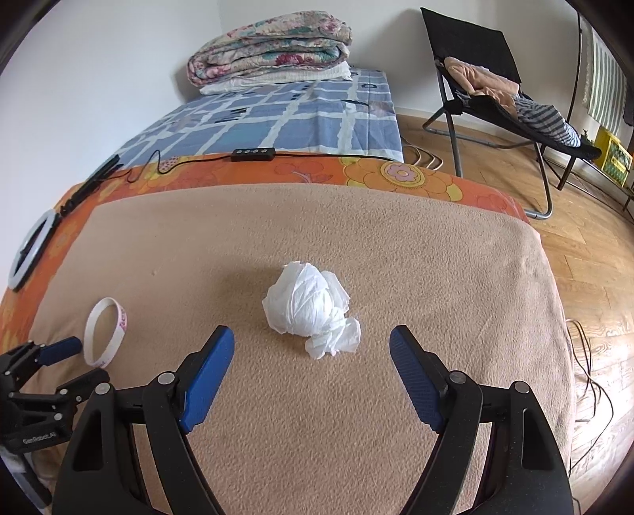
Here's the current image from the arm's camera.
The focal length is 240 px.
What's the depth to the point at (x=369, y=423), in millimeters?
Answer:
Around 119 mm.
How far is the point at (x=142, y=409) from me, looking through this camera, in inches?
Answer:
About 2 in from the camera.
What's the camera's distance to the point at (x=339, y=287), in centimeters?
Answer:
Approximately 15 cm.
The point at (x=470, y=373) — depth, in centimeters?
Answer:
It's 13 cm away.
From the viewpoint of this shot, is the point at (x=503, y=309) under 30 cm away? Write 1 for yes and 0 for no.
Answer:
1
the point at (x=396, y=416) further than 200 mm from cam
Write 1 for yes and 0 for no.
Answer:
0
